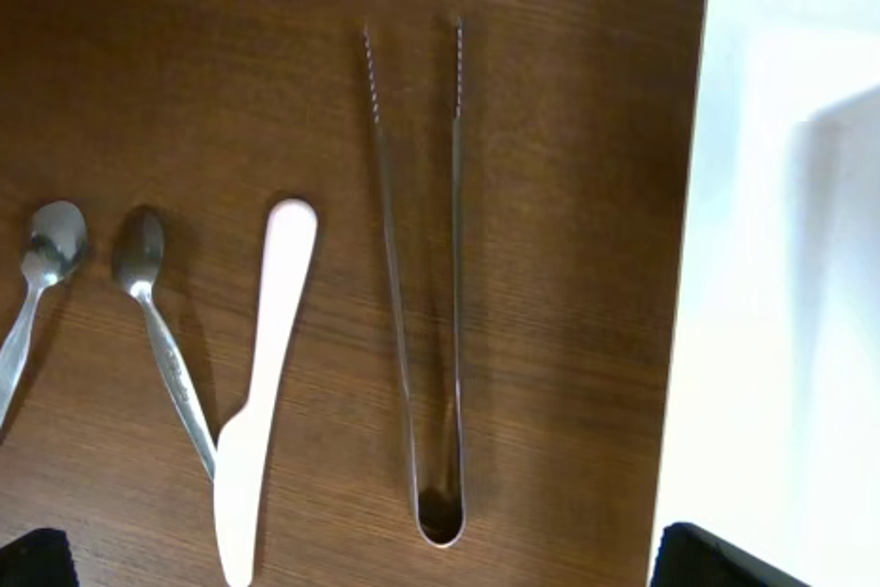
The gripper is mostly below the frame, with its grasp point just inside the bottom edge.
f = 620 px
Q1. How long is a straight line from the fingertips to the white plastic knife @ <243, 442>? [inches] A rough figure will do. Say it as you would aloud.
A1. eight inches

